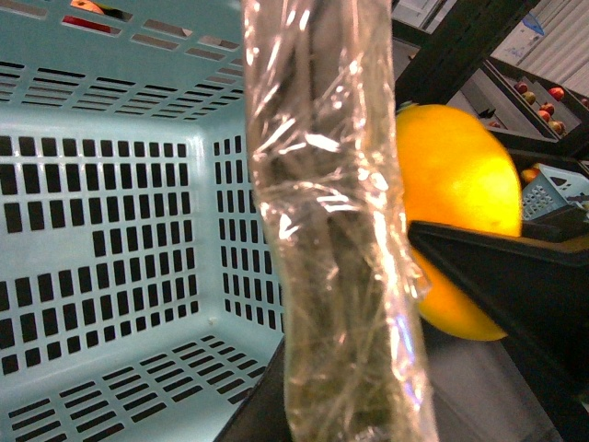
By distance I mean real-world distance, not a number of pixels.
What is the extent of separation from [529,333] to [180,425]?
0.214 metres

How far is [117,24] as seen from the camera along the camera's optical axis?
0.532ft

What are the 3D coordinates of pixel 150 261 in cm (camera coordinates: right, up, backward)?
(-12.2, -3.1, -31.2)

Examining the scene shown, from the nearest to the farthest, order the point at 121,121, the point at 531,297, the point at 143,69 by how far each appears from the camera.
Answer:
the point at 531,297
the point at 143,69
the point at 121,121

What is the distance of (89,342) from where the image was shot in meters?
0.300

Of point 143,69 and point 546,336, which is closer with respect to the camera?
point 546,336

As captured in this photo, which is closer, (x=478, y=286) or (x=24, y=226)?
(x=478, y=286)

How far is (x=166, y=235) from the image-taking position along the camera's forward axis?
32.5cm

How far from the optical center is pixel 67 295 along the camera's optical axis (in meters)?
0.291

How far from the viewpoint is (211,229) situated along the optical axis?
0.338 metres

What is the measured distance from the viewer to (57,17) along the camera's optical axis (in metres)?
0.152

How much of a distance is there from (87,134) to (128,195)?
0.180ft

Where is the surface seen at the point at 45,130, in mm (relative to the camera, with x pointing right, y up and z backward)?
(-177, 68, -259)

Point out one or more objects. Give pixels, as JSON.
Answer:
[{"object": "plastic-wrapped strip", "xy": [340, 231]}, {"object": "mango", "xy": [456, 184]}]

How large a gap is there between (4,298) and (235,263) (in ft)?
0.563

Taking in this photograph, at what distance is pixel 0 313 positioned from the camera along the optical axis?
26.0cm

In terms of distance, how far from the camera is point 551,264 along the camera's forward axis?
12.2cm

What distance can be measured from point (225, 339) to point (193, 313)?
1.75 inches
